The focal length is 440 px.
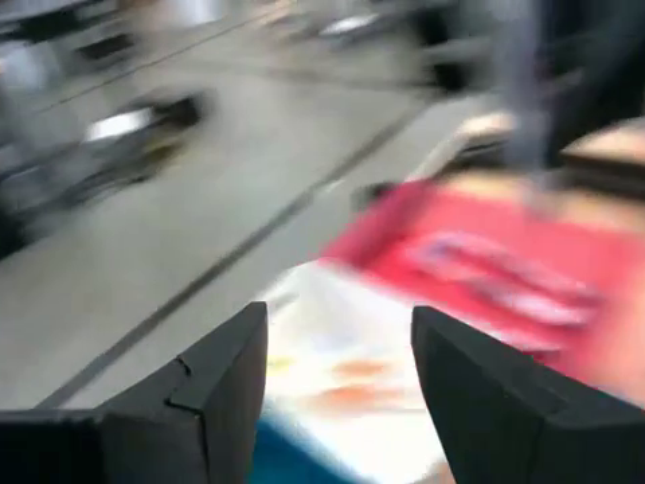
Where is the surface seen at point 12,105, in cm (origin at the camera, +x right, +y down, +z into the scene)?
(-172.9, -76.1, 232.5)

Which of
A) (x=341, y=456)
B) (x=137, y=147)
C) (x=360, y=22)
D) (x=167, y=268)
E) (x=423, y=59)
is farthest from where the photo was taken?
(x=360, y=22)

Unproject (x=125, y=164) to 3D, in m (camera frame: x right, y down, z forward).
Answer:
(-1.354, -0.530, 2.916)

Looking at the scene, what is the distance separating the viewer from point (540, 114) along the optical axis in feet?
0.629

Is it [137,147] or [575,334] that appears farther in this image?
[137,147]

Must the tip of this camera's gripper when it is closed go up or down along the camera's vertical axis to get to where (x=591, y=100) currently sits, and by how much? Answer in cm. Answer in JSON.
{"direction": "up", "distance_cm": 7.9}

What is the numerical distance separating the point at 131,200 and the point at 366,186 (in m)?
1.406

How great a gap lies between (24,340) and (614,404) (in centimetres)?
217.1

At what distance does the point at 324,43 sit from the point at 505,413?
476.1 centimetres

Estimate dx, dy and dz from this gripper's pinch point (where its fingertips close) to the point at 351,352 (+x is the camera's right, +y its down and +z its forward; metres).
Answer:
(0.023, 0.089, 0.319)

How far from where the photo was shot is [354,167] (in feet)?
8.008

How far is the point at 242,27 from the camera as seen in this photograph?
17.468ft

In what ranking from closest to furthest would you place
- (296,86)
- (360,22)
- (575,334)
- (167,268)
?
(575,334)
(167,268)
(296,86)
(360,22)

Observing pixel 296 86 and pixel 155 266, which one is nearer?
pixel 155 266

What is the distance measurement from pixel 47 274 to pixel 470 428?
2.475 metres

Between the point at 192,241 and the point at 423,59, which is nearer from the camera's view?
the point at 423,59

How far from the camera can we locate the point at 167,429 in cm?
4.7

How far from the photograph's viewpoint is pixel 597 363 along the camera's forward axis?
38.8 centimetres

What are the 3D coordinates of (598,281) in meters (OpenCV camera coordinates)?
(0.277, 0.040, 0.448)

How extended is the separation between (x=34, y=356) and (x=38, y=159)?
4.504 feet

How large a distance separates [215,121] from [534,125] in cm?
335.7

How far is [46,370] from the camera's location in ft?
5.284

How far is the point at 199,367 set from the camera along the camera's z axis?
7.1 centimetres

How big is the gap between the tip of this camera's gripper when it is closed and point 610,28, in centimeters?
17.6

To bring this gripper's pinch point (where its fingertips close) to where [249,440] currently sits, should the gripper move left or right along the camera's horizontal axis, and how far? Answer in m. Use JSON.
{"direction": "left", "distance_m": 0.019}

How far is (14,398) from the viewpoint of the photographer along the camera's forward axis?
1527 millimetres

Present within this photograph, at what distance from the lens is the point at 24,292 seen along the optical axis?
2.026 m
